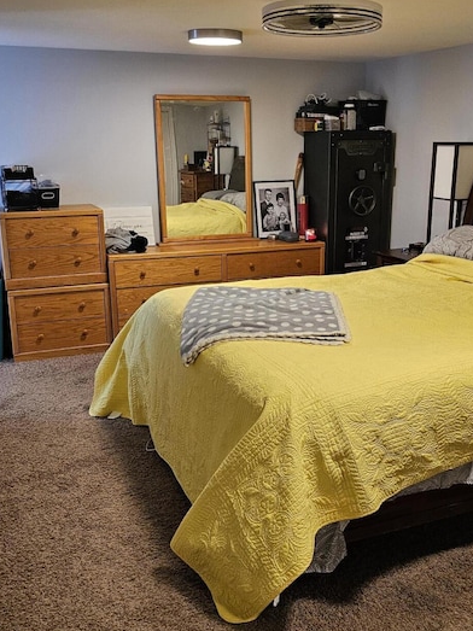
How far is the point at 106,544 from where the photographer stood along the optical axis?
2594mm

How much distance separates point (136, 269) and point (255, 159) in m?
1.41

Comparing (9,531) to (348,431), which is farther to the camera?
(9,531)

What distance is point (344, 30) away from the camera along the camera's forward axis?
10.1ft

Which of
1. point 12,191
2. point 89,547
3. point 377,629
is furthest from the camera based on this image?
point 12,191

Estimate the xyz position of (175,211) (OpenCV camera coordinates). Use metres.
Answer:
(-0.47, -0.80, 5.32)

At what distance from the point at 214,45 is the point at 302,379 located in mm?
2722

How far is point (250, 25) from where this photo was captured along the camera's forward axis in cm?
377

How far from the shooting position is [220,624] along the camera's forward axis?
2.15 meters

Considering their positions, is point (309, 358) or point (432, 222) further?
point (432, 222)

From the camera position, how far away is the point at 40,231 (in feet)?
15.0

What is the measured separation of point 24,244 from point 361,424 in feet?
10.2

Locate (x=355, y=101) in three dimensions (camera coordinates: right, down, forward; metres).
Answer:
(0.95, -1.70, 5.44)

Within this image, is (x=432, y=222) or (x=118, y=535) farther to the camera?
(x=432, y=222)

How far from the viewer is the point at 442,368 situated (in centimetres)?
235

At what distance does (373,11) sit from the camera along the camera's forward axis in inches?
109

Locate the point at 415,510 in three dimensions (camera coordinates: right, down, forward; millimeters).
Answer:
(655, 715, 2452)

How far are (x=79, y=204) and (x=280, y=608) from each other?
3.62 meters

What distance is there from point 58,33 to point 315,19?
178cm

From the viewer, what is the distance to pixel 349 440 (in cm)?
214

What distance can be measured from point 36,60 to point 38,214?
1114 millimetres

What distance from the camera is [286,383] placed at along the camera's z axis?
222 cm

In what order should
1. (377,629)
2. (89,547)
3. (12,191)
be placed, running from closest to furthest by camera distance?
(377,629) → (89,547) → (12,191)
